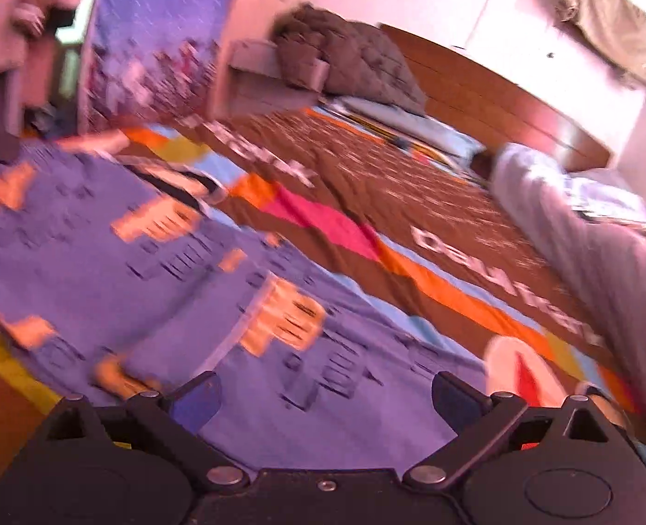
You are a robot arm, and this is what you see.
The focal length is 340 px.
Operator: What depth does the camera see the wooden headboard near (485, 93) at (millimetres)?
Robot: 1465 mm
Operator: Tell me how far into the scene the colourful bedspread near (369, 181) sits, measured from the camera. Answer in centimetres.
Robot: 64.9 cm
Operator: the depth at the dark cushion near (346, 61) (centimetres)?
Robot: 120.9 cm
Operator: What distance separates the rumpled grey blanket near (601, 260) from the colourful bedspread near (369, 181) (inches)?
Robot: 19.9 in
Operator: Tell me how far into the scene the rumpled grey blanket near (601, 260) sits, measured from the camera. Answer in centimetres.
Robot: 53.8 cm
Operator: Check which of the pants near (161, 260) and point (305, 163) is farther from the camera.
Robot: Point (305, 163)
